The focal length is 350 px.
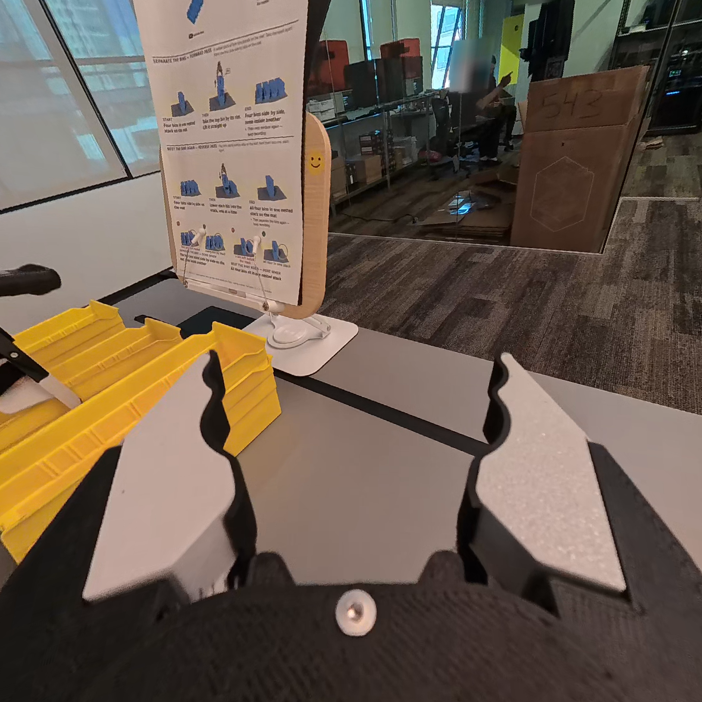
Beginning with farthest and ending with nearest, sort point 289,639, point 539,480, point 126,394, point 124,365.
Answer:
point 124,365, point 126,394, point 539,480, point 289,639

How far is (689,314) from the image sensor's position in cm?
164.8

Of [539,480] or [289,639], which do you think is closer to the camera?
[289,639]

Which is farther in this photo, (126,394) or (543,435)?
(126,394)

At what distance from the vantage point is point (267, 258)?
477mm

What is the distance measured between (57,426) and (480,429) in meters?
0.468

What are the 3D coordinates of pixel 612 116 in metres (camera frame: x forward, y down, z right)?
(1.915, -1.257, 1.425)

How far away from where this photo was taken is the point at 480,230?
8.922 feet

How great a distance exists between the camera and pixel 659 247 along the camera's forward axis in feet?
7.365

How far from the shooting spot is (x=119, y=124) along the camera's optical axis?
2.802 metres

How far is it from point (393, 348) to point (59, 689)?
1.842ft

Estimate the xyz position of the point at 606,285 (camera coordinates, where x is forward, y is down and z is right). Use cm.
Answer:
(196.8, -36.4, 147.8)

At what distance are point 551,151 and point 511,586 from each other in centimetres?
271.6

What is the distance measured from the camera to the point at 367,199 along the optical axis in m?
4.362

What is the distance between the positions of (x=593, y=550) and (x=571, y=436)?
31 millimetres

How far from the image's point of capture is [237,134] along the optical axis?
1.495ft

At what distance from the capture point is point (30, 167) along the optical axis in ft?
8.075

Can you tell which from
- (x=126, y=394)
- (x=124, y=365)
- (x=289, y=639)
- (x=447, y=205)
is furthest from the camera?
(x=447, y=205)

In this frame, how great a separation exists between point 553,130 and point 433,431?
95.92 inches

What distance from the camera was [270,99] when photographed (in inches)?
16.34

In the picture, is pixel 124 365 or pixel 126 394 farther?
pixel 124 365

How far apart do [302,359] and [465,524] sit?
53.6 cm

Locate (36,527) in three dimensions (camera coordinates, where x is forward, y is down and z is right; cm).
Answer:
(28.0, 14.3, -25.2)
